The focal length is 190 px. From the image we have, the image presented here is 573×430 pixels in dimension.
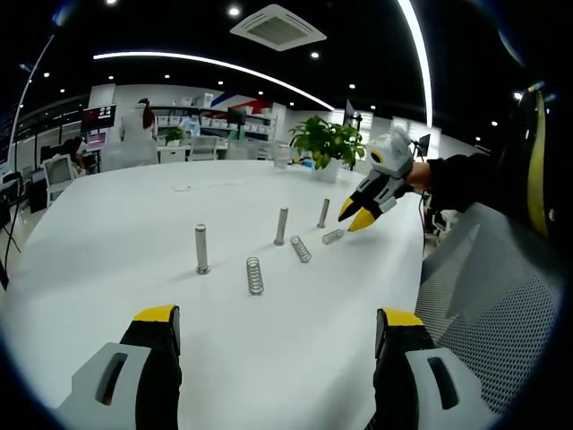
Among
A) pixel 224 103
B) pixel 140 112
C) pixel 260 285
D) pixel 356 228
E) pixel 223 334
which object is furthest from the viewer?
pixel 224 103

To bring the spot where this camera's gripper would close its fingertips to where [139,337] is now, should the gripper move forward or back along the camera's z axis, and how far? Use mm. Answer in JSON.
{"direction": "back", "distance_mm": 60}

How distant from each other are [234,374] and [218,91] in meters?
6.57

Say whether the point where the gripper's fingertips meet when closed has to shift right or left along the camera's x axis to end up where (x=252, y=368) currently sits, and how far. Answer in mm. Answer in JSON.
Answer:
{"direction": "left", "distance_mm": 27}

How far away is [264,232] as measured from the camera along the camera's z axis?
32.3cm

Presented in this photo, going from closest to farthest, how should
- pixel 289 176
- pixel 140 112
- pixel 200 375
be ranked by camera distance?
1. pixel 200 375
2. pixel 289 176
3. pixel 140 112

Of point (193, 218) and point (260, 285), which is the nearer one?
point (260, 285)

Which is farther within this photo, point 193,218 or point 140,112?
point 140,112

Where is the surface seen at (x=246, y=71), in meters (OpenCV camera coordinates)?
(-0.809, -3.337, 3.146)

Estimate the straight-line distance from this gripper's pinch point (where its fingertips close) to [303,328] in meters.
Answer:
0.06

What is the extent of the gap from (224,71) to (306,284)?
5.76 metres

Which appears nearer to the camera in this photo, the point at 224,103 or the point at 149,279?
the point at 149,279

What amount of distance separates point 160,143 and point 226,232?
533.4 centimetres

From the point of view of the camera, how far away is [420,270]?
269mm

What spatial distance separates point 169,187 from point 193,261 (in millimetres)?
384

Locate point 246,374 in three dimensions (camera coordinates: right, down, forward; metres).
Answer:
(-0.027, 0.112, 0.106)

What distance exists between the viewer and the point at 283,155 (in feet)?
3.48

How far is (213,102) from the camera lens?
187.62 inches

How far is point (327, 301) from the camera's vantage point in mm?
193

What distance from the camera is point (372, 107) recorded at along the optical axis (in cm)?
463.2

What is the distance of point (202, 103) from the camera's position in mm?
4337

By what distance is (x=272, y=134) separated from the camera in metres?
6.20

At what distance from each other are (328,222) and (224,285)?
284 mm

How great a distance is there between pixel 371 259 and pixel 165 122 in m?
5.72

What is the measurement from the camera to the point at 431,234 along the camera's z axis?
2796 millimetres

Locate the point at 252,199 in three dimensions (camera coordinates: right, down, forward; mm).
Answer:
(-81, -61, 485)

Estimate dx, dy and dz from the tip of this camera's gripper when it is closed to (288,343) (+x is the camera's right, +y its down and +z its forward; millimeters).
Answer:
(1, 44, 23)
